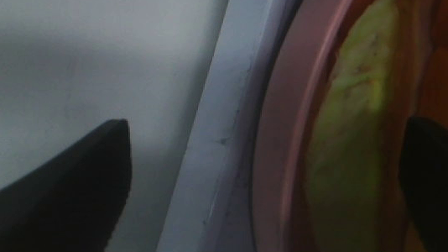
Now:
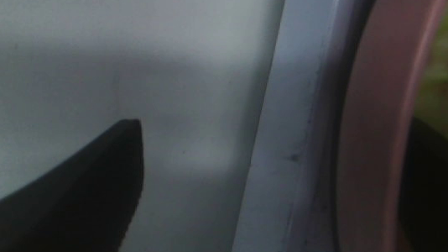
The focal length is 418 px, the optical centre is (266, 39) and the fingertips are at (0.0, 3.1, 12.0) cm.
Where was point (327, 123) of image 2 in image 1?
[252, 110]
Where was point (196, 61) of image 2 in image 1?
[145, 55]
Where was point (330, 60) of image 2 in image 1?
[259, 61]
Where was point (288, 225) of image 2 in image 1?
[213, 197]
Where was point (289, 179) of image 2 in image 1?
[218, 159]
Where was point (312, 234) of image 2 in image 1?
[234, 207]
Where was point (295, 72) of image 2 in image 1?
[230, 67]
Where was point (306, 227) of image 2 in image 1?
[229, 195]
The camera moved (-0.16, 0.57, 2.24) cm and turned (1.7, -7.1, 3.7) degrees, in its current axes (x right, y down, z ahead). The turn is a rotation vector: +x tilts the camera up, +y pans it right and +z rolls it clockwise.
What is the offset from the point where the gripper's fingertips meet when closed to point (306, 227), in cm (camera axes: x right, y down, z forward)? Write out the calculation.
Match in image 1: (229, 195)
Lens distortion: small, but the parallax is too slight for a reliable depth
Depth by eye ~ 13.2 cm
Right of the camera = (x - centre x) * depth / focal length = (306 - 266) * 13.2 / 418 = 1.3 cm
Down from the camera = (y - centre y) * depth / focal length = (227 - 39) * 13.2 / 418 = 5.9 cm
From the fingertips = (right, down, depth) - fingertips = (1.3, 5.9, 13.2) - (0.0, 3.1, 12.0) = (1.3, 2.8, 1.2) cm
Between the fingers? no
